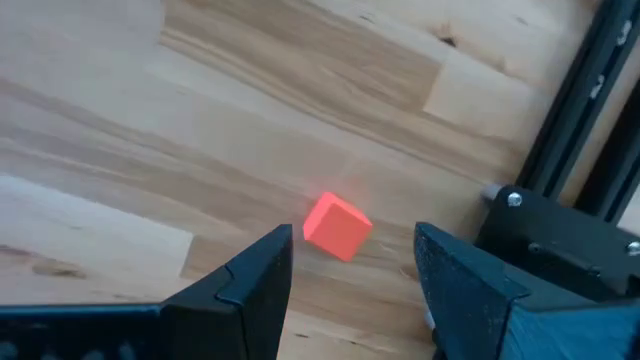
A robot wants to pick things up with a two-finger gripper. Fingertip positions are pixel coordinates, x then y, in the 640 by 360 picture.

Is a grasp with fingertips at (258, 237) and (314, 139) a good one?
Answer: No

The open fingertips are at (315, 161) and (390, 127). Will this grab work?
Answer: No

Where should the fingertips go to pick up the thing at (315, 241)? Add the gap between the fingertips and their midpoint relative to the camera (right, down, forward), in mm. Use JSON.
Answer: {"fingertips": [[300, 261], [361, 170]], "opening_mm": 75, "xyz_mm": [3, 25, 221]}

